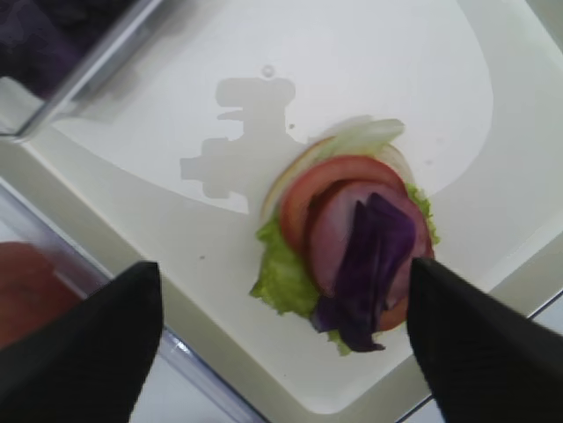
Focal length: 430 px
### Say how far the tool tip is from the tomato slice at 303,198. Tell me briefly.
approx 0.079 m

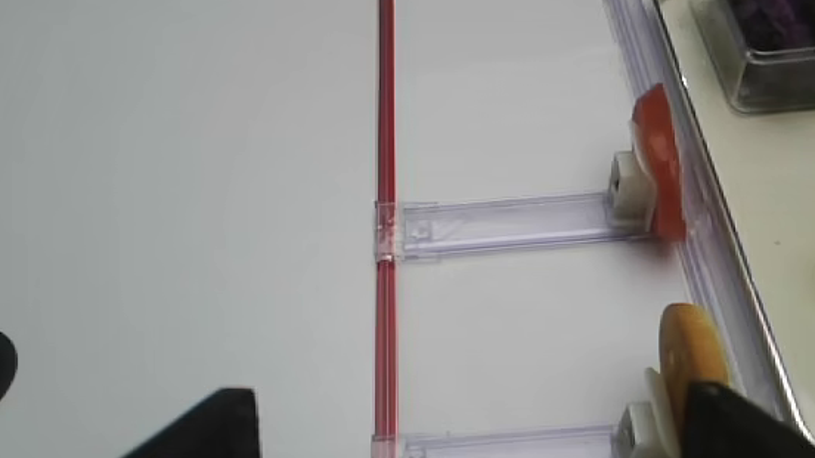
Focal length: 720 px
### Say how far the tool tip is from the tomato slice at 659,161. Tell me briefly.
approx 0.267 m

